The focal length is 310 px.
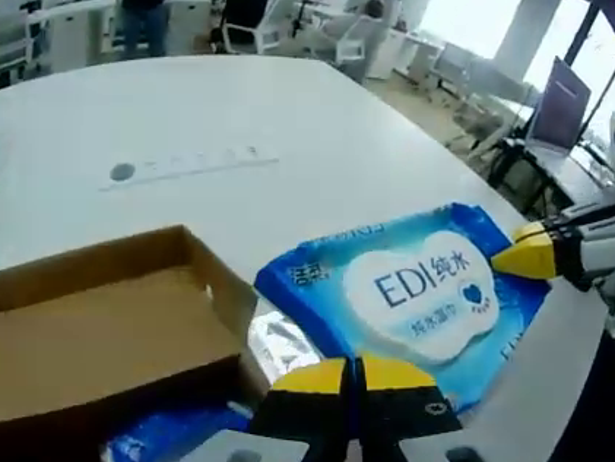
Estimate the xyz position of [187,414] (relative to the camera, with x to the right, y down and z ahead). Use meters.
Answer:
(-0.082, 0.118, 0.164)

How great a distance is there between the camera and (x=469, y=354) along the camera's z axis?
136mm

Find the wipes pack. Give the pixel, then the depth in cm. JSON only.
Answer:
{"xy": [418, 296], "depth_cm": 15.0}

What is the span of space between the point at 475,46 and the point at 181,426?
204.11 inches

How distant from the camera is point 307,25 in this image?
3.06 m

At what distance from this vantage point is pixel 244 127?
0.54 meters

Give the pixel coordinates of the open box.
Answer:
(66, 339)

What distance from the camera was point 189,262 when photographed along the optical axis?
28.2 cm

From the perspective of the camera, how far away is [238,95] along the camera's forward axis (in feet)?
2.09

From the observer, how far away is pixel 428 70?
12.685 ft

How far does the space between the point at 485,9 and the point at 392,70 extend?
1.90 m

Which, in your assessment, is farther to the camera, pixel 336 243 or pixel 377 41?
pixel 377 41

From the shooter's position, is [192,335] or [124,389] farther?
[192,335]

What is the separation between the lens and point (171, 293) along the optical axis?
24.2 centimetres

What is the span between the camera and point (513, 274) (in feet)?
0.58

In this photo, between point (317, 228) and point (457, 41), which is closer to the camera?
point (317, 228)

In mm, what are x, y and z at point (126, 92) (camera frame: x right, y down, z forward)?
(-420, -297, 556)

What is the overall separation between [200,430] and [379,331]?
0.449 feet

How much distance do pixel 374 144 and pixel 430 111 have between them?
132.17 inches
